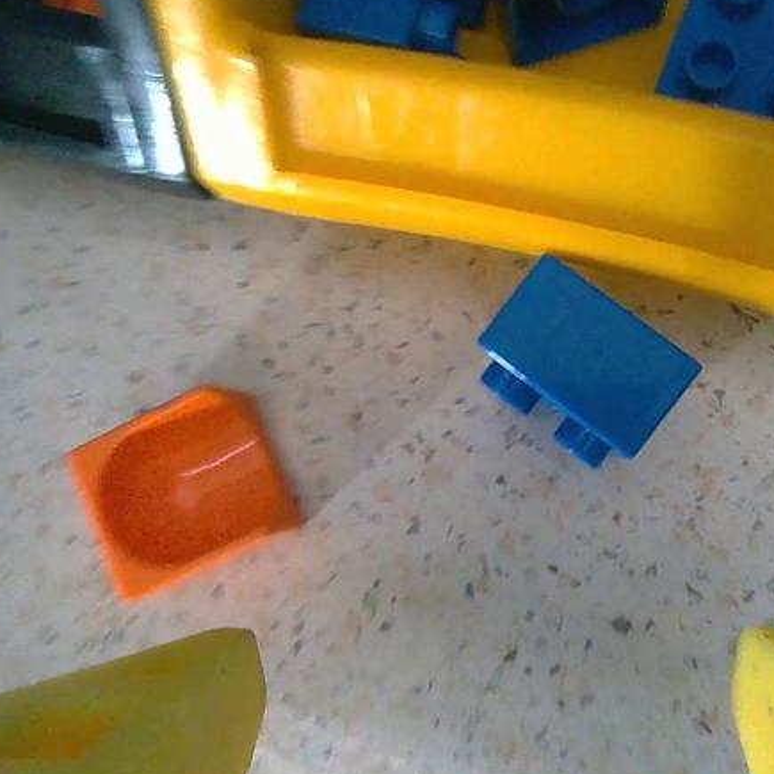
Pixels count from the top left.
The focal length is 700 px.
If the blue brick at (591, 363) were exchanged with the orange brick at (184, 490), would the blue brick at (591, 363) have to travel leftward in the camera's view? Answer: yes
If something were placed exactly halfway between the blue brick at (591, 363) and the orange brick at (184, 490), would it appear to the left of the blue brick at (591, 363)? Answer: yes
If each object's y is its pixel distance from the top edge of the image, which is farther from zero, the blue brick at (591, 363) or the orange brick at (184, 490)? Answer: the orange brick
